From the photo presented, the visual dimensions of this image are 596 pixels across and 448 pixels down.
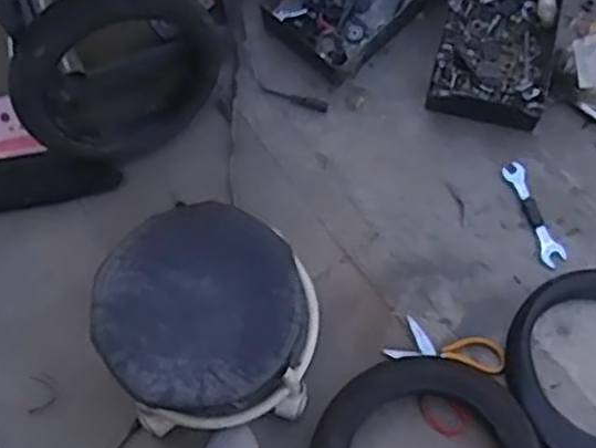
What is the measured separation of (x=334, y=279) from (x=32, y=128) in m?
0.567

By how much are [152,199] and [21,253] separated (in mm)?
243

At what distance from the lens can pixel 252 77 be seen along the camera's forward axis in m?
1.579

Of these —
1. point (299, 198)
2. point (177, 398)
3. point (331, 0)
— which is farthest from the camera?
point (331, 0)

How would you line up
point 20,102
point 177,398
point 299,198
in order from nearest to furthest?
point 177,398 → point 20,102 → point 299,198

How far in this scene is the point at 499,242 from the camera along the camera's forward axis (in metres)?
1.429

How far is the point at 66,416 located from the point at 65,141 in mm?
479

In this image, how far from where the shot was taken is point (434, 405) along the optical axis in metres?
1.335

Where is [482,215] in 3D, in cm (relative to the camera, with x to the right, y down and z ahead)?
(33.7, -1.6, 146.1)

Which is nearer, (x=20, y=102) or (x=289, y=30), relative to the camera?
(x=20, y=102)

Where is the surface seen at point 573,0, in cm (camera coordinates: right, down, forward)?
(54.8, -44.5, 159.5)

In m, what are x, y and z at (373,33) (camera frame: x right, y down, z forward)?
(0.148, -0.374, 1.593)

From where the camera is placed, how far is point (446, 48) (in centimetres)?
156.2

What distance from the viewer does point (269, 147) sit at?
4.992ft

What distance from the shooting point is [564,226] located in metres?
1.461

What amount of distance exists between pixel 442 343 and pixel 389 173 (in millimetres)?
327

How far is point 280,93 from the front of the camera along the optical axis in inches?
61.67

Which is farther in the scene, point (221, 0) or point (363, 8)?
point (363, 8)

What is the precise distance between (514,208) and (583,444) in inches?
16.76

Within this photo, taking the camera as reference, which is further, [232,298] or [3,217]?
[3,217]

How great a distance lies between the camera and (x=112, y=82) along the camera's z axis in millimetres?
1475

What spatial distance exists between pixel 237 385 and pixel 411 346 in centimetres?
36.3

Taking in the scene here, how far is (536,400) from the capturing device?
4.388ft
